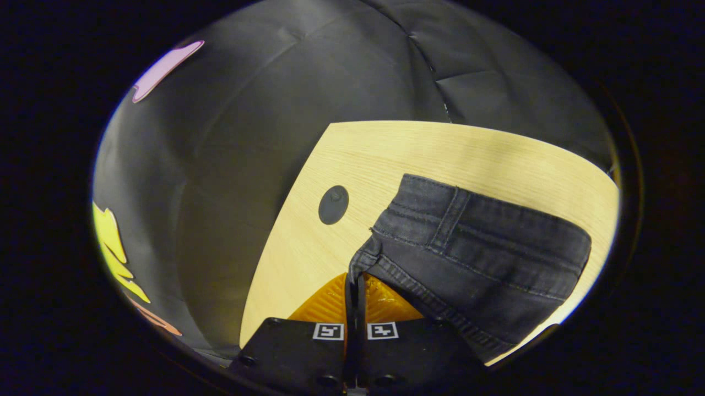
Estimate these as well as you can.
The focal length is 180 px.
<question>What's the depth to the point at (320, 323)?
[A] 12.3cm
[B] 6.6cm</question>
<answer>[B]</answer>
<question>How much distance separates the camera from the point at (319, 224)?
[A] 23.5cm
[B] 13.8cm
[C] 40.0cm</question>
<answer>[A]</answer>
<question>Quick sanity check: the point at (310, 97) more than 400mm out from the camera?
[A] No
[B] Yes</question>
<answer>[A]</answer>
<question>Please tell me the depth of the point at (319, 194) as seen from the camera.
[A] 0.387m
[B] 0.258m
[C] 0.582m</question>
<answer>[B]</answer>
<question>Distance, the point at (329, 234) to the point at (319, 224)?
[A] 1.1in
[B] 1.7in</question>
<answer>[A]</answer>
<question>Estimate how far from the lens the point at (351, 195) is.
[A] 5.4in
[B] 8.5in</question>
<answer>[B]</answer>
